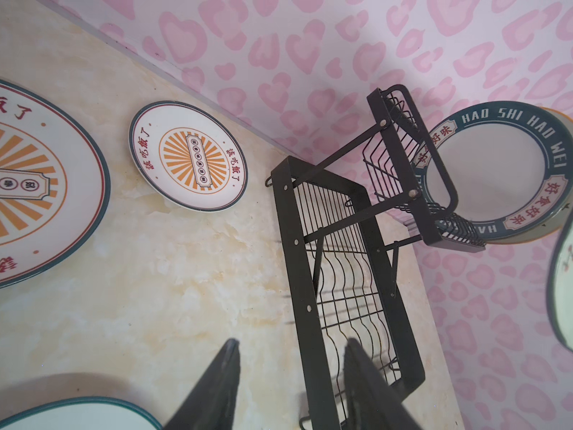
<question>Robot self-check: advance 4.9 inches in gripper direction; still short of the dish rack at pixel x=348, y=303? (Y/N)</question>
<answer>Y</answer>
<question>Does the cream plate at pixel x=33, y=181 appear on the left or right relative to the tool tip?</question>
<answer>left</answer>
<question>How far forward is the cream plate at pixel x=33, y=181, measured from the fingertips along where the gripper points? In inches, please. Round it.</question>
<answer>~7 inches</answer>
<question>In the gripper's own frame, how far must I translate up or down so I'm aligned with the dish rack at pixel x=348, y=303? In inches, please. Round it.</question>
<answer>11 inches down</answer>
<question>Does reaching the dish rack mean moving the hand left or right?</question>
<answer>right</answer>
